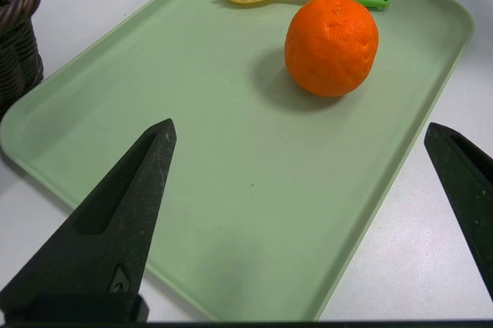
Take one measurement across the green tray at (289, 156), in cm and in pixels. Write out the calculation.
Physical span ≈ 27.3 cm
Edges: (105, 35), (387, 189)
Apparent span = sqrt((387 - 105)^2 + (189 - 35)^2) = 321 px
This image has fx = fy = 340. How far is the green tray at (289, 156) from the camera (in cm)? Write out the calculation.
Depth = focal length * physical span / apparent span = 340 * 27.3 / 321 = 28.9 cm
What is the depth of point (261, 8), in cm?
34.0
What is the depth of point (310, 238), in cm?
24.3
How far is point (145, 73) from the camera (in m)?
0.293
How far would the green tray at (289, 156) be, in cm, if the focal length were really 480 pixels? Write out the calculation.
Depth = focal length * physical span / apparent span = 480 * 27.3 / 321 = 40.8 cm
